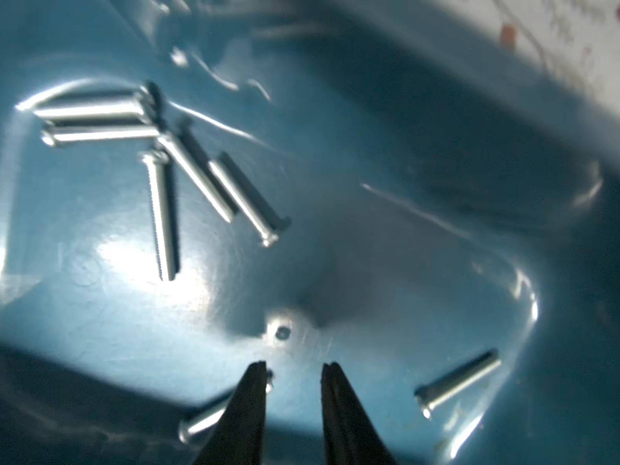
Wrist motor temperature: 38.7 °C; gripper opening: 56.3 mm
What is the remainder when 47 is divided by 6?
Five
Camera-to-point (282, 236) range? Measure in centimetres.
9.9 centimetres
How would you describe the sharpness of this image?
Somewhat soft and blurry
the depth at point (83, 239)? Measure in centimetres.
8.7 centimetres
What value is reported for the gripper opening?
The reported gripper opening is 56.3 mm.
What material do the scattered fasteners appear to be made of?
Shiny, silver-coloured metal
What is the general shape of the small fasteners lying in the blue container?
Long, thin and straight
